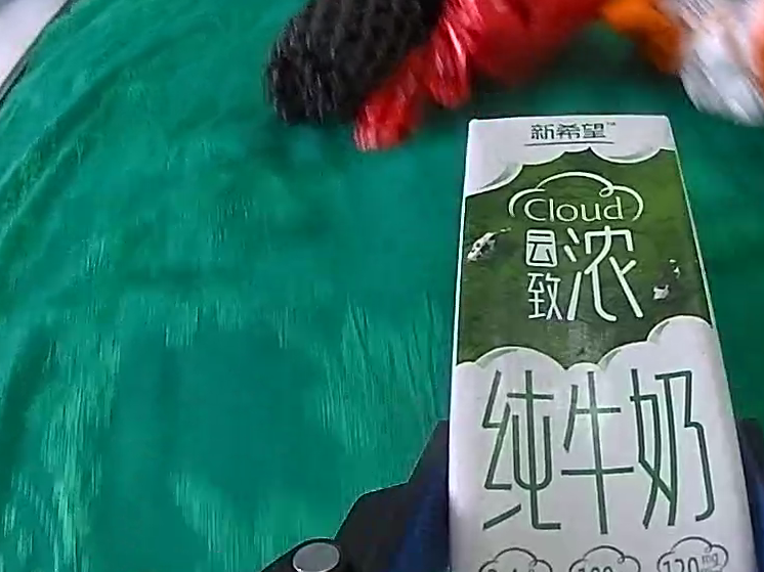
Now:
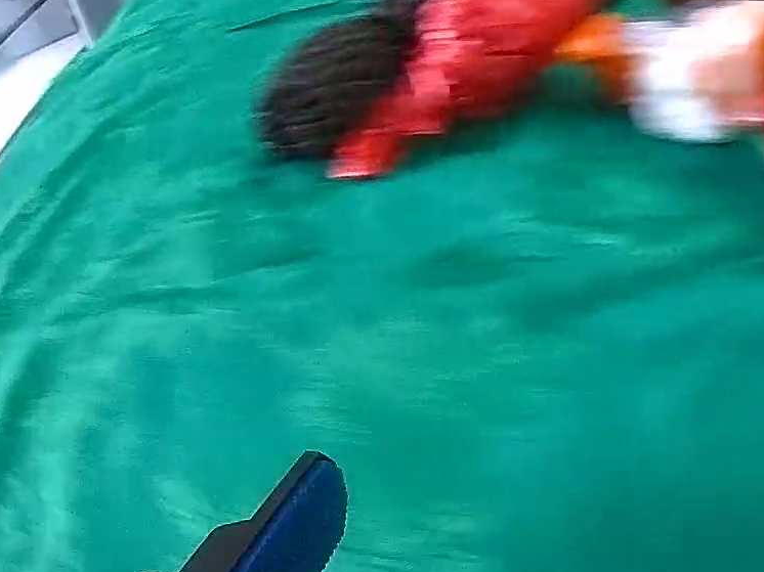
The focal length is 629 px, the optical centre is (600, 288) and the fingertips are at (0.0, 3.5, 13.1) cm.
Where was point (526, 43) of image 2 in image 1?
[559, 6]
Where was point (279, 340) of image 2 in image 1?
[298, 324]
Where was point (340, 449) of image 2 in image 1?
[377, 448]
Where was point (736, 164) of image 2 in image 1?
out of view
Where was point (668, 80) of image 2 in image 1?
[714, 56]
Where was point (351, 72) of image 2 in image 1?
[372, 32]
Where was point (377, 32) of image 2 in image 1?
out of view
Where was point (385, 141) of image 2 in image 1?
[410, 110]
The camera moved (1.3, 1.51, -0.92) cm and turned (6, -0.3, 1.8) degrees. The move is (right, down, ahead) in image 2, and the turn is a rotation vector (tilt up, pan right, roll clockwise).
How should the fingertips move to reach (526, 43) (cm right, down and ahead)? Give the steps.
Match in image 1: (559, 6)
Lens distortion: too large to triangulate
Depth by eye ~ 20.9 cm
Right of the camera ~ -2.6 cm
Down from the camera ~ -8.7 cm
From the fingertips = (right, down, depth) - fingertips = (-2.6, -8.7, 20.9) - (0.0, 3.5, 13.1) = (-2.6, -12.2, 7.8) cm
Between the fingers? no
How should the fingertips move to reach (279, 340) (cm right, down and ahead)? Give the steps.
Match in image 1: (298, 324)
Lens distortion: large, but it mostly cancels out here
Without the rotation = (298, 324) rotated by (-6, 0.3, -1.8) degrees = (301, 400)
Parallax in y = 400 - 340 = 60 px
Pixels from centre = 400 - 288 = 112 px
Depth = (focal length * move down - pixels from centre * move ahead) / parallax = (629 * 1.51 - 112 * (-0.92)) / 60 = (949.79 - (-103.04)) / 60 = 1052.83 / 60 = 17.5 cm
Right of the camera ~ -9.9 cm
Down from the camera ~ 1.6 cm
From the fingertips = (right, down, depth) - fingertips = (-9.9, 1.6, 17.5) - (0.0, 3.5, 13.1) = (-9.9, -1.9, 4.4) cm
Between the fingers? no
